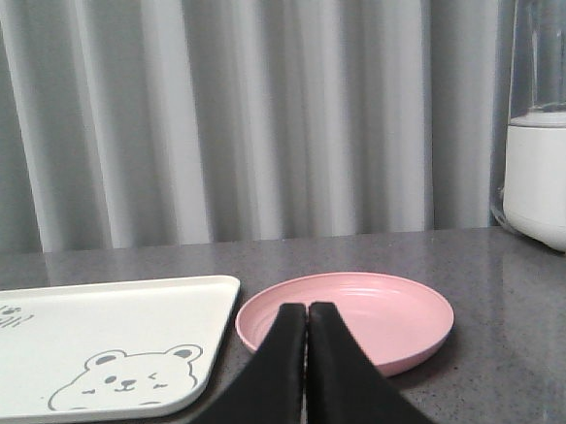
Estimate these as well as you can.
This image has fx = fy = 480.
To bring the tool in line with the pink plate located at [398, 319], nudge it right.
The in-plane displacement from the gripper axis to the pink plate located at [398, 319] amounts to 0.088 m right and 0.186 m down.
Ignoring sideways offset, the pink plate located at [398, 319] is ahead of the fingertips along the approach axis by 0.294 m.
